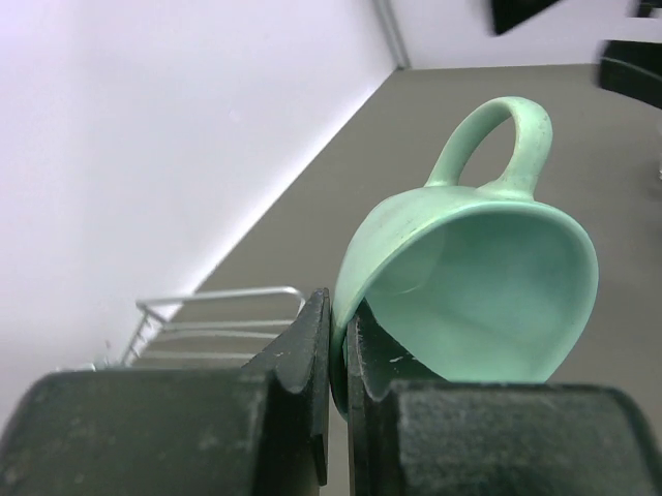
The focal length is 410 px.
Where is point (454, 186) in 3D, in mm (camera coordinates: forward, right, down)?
(131, 38, -20)

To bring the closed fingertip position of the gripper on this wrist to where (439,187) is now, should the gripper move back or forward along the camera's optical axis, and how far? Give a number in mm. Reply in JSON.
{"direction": "back", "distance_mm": 19}

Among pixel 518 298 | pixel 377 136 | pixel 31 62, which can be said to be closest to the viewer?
pixel 518 298

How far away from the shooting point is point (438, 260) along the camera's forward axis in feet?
0.55

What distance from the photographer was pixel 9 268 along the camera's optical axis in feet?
1.83

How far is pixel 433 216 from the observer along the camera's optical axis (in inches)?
3.97

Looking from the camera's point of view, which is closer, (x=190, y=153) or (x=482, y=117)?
(x=482, y=117)

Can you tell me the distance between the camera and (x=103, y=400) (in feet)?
0.11

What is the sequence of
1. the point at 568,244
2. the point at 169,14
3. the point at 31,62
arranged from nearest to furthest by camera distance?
1. the point at 568,244
2. the point at 31,62
3. the point at 169,14

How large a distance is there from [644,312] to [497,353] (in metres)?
0.34

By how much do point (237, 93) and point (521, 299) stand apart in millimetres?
686

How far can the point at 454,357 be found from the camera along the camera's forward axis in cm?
15.8

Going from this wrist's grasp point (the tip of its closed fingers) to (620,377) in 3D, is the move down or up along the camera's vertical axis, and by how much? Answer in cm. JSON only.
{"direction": "down", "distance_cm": 10.0}

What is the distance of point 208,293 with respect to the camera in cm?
69.2

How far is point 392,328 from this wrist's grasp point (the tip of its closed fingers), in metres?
0.03

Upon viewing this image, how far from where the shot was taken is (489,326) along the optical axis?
156 mm

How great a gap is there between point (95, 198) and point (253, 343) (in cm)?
32.6

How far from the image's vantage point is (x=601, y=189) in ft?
1.65

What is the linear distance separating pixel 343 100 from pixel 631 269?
25.52 inches

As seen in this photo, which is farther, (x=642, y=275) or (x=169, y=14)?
(x=169, y=14)

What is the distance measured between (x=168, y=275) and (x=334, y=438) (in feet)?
1.43

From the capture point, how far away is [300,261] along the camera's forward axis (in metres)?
0.66

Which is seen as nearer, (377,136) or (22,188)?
(22,188)

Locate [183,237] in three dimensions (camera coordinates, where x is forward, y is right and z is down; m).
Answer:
(0.717, -0.272, -0.021)

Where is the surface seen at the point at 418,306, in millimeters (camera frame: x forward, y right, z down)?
(169, 34, 24)

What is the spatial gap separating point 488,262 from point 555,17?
73.0 cm

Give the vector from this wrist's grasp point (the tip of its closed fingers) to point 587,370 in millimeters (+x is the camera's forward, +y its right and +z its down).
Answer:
(233, 239, 97)
